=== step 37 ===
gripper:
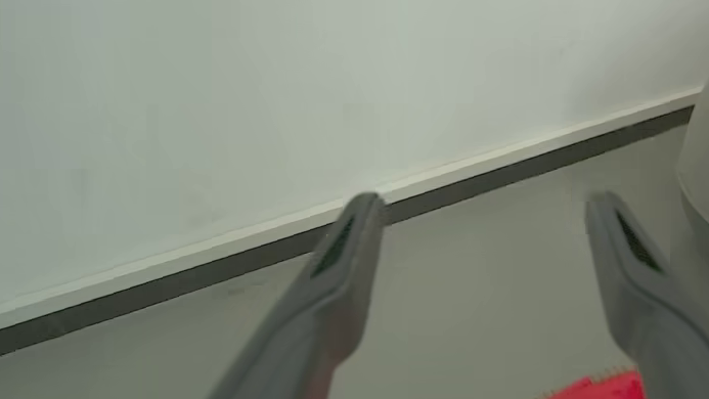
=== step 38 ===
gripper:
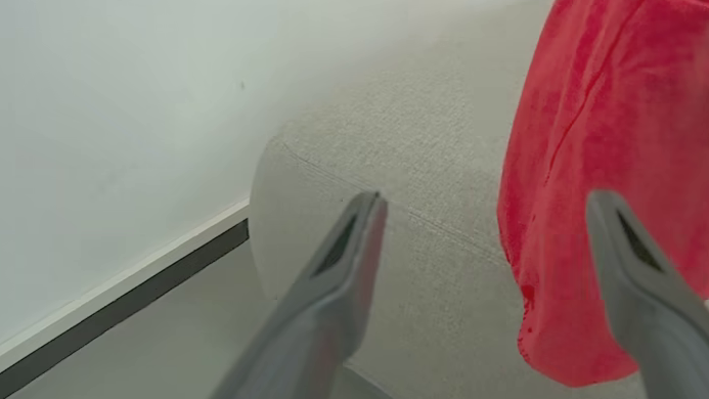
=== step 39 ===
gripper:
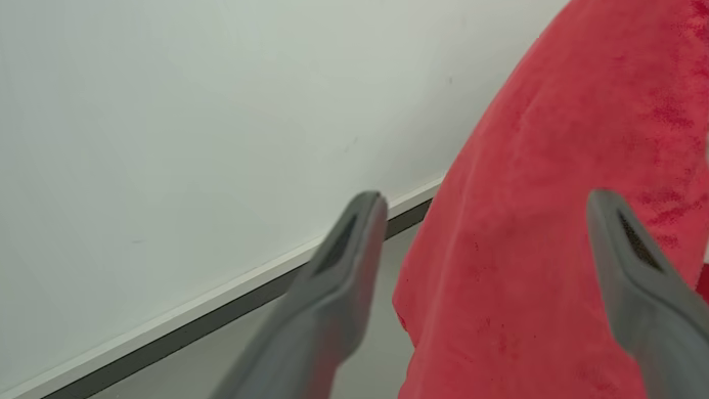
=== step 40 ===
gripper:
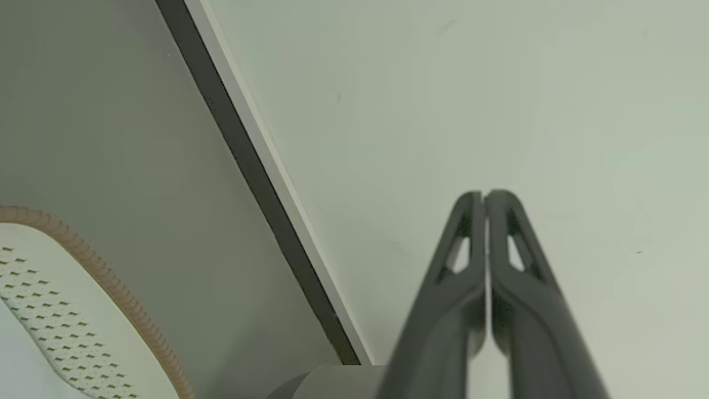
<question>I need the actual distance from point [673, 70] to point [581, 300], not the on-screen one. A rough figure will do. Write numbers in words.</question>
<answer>forty-two centimetres</answer>
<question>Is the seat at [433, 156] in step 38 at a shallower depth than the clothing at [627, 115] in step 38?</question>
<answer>nope</answer>
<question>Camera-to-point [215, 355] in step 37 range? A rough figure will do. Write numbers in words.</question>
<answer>sixty-two centimetres</answer>
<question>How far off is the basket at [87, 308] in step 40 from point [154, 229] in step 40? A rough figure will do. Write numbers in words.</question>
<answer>twenty-three centimetres</answer>
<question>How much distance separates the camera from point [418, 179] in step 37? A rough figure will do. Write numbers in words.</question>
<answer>sixty-eight centimetres</answer>
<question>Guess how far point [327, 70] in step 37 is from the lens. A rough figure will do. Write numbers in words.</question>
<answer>fifty-five centimetres</answer>
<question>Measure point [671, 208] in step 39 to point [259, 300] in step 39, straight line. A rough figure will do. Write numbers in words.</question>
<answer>seventy-five centimetres</answer>
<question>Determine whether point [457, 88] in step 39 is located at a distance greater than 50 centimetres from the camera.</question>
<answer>yep</answer>
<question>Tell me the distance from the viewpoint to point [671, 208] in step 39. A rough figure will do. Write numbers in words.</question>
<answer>twelve centimetres</answer>
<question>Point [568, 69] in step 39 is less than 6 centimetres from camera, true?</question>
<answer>nope</answer>
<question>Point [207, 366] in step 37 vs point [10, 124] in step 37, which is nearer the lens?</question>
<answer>point [10, 124] in step 37</answer>
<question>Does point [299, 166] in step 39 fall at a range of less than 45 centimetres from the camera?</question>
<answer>nope</answer>
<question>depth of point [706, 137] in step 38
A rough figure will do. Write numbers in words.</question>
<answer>fifteen centimetres</answer>
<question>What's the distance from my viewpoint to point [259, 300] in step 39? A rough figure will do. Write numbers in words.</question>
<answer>eighty-two centimetres</answer>
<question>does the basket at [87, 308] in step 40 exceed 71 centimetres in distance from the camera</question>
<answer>nope</answer>
